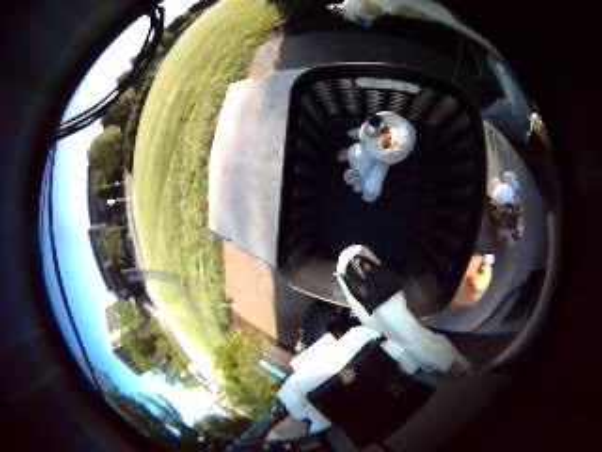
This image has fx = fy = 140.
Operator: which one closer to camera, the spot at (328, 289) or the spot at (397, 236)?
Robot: spot at (328, 289)
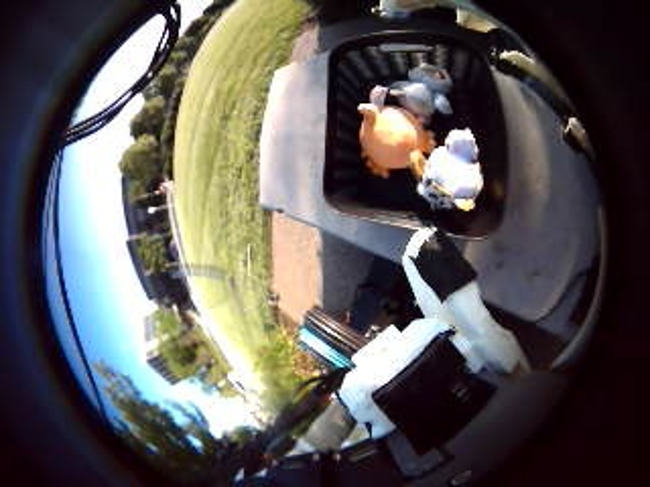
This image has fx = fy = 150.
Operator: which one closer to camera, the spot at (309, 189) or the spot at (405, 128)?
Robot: spot at (405, 128)
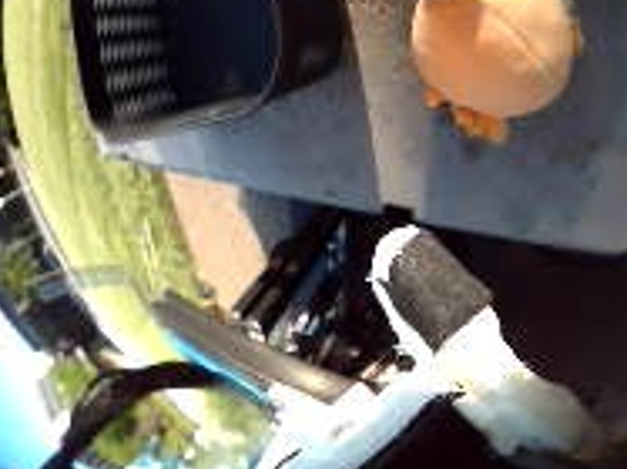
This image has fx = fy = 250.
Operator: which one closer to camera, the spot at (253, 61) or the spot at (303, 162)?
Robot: spot at (253, 61)
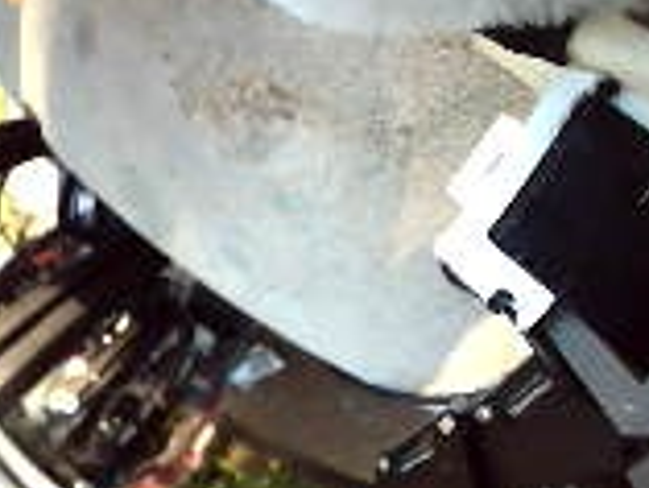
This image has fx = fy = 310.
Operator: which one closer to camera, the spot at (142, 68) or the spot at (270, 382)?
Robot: spot at (142, 68)
